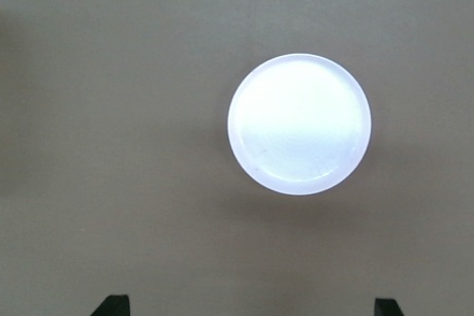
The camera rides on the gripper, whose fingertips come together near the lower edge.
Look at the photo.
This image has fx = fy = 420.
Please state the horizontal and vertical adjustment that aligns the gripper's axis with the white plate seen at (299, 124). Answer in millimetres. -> Move the gripper 36 mm right and 57 mm up.
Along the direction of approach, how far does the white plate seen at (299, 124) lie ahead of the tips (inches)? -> 15.7 in ahead.
